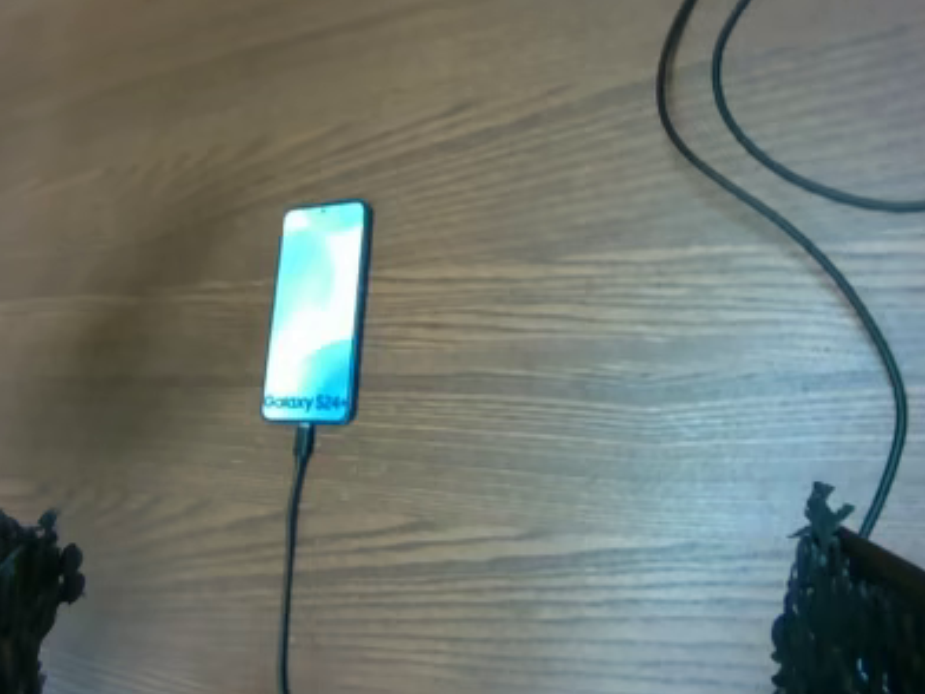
Depth of the phone seen at (x=326, y=232) from the viewer? A rough figure will do. 0.56 m.
What would the phone seen at (x=326, y=232) measure tip to tip? A rough figure will do. 0.16 m.
